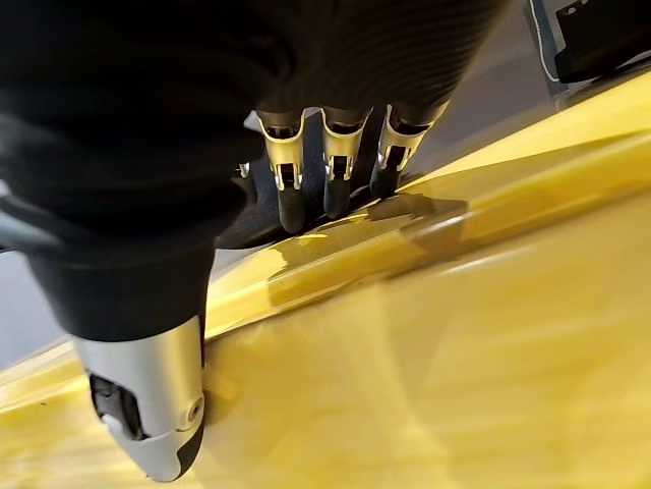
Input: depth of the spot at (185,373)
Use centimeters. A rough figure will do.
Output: around 9 cm
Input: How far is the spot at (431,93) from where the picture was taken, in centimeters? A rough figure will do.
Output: around 8 cm
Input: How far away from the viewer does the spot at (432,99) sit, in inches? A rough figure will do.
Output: around 3 in
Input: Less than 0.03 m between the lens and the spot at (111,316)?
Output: no
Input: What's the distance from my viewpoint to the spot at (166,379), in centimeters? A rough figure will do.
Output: around 8 cm
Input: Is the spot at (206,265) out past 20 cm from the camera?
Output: no
